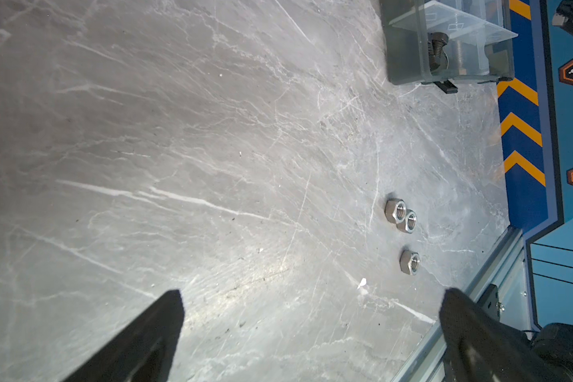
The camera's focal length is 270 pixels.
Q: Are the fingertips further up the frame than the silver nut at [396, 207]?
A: no
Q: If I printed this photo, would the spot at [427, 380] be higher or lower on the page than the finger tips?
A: lower
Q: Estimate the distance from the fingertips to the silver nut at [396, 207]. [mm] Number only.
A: 212
